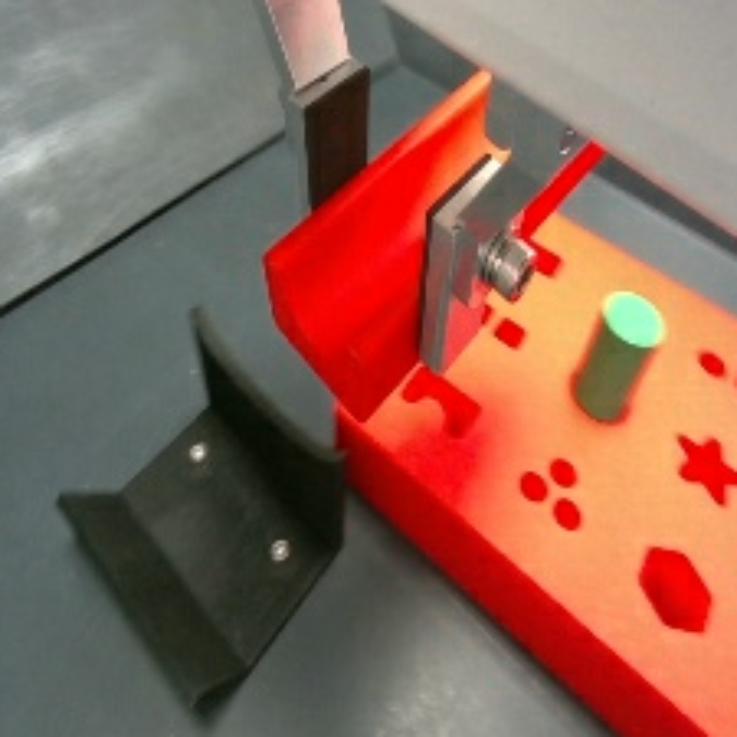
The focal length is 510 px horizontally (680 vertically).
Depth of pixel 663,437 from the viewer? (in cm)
30.5 centimeters
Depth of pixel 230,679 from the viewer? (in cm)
25.3 centimeters
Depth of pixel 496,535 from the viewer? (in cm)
26.6 centimeters
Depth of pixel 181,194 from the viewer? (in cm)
47.2 centimeters
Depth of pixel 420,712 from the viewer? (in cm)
26.6 centimeters
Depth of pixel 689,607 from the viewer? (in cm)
26.1 centimeters
